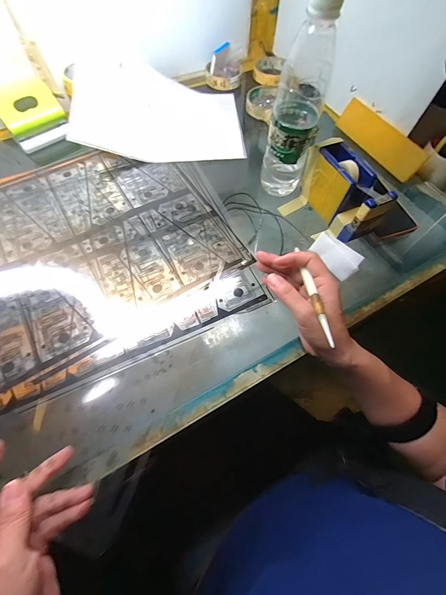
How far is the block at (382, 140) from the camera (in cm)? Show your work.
Opposite edges: (343, 110), (418, 171)
True size ~ 17.7 cm
Size in pixels = sqrt((418 - 343)**2 + (171 - 110)**2) = 97 px
Focal length ~ 260 px
Depth = focal length * true size / size in pixels = 260 * 17.7 / 97 = 47.4 cm
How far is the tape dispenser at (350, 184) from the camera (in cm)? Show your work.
Opposite edges: (314, 147), (383, 218)
True size ~ 14.3 cm
Size in pixels = sqrt((383 - 314)**2 + (218 - 147)**2) = 99 px
Depth = focal length * true size / size in pixels = 260 * 14.3 / 99 = 37.6 cm
